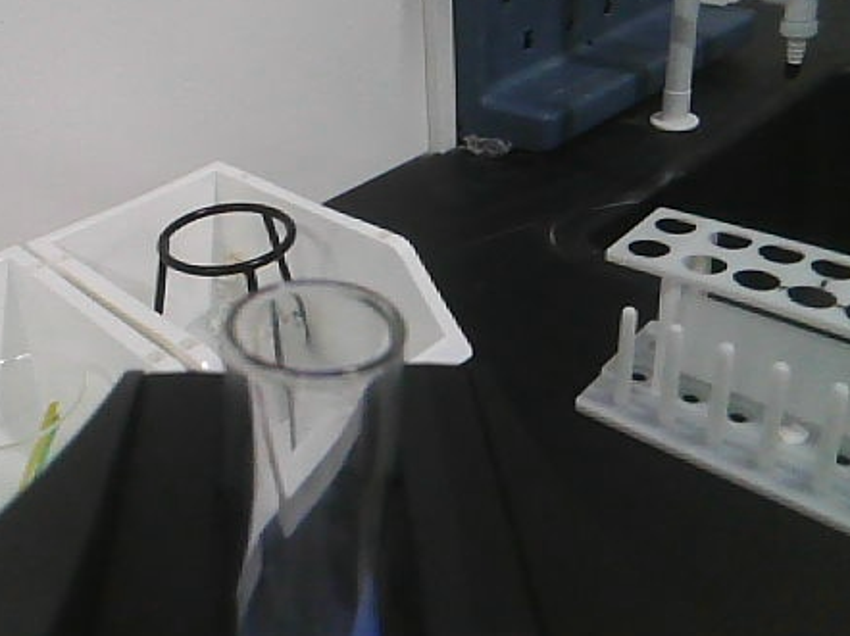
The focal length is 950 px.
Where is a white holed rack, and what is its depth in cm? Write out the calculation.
Position in the image: (785, 371)
Edges: (753, 488), (820, 248)
Size in the image = sqrt((820 - 753)^2 + (488 - 248)^2) = 249 px
True size: about 13.9 cm
Depth = focal length * true size / size in the image = 950 * 13.9 / 249 = 53.0 cm
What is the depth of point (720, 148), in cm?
88.9
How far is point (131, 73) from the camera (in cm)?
69.3
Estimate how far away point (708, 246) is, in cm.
55.5
